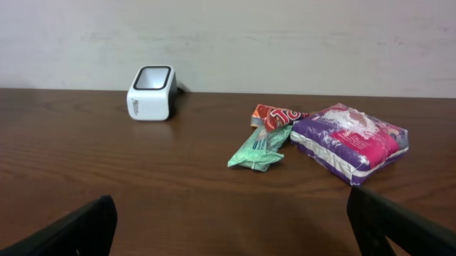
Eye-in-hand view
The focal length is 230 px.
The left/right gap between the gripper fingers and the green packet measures 4.5 cm right.
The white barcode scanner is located 42.6 cm from the end effector's fingertips.
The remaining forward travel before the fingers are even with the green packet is 22.1 cm.
